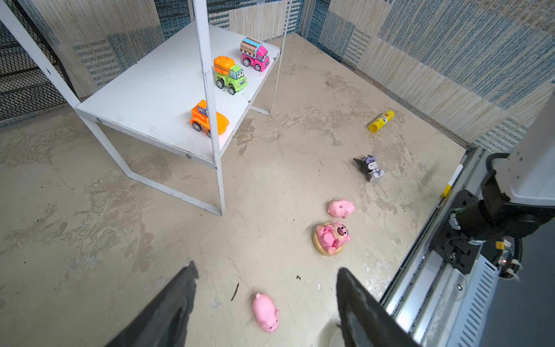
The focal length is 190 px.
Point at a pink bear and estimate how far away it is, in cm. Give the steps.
Position in the image: (332, 234)
Opposite edges: (320, 245), (343, 224)
Size in pixels = sqrt((343 - 320)**2 + (245 - 224)**2) = 31 px
True size ~ 5.3 cm
Depth = focal length * true size / size in pixels = 190 * 5.3 / 31 = 32.5 cm
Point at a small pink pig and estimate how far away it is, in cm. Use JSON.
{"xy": [264, 308], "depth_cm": 28.2}
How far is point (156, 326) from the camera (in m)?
0.06
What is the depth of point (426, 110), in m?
0.64
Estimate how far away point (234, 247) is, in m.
0.34
